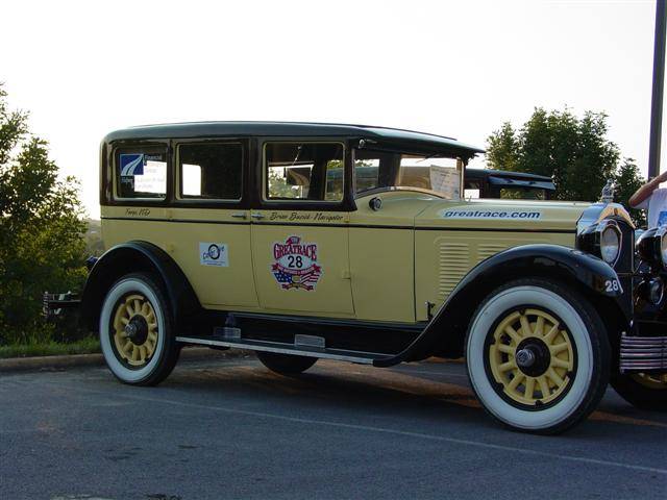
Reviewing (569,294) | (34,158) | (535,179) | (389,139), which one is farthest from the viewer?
(34,158)

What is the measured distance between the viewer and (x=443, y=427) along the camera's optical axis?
5.71m

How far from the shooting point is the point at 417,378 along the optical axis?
7.95 m

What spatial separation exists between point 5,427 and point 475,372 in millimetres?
2821

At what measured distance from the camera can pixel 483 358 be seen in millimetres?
5641

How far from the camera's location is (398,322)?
20.8 feet

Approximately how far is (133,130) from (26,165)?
3111 centimetres

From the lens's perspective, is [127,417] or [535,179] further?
[535,179]

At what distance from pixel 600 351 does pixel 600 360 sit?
52 millimetres

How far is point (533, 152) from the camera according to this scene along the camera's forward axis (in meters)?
36.7

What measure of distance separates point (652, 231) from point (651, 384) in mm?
1096

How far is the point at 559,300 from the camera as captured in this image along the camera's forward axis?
5359mm

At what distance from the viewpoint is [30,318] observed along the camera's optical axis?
3275cm

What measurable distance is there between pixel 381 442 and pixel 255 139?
2.68 m

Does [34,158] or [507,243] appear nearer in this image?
[507,243]

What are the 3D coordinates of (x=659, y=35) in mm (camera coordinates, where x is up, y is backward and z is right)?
(2362, -10273, 3592)

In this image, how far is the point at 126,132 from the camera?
25.2 feet

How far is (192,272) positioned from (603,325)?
3.26 m

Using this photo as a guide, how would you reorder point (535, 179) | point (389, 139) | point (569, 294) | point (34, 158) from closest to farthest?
point (569, 294) → point (389, 139) → point (535, 179) → point (34, 158)

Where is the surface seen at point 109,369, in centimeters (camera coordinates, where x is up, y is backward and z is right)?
(-97, -757, -182)

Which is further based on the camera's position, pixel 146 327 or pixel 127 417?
pixel 146 327

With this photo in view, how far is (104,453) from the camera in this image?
4.88 metres

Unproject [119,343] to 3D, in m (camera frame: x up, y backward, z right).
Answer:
(-0.75, -7.48, -1.72)
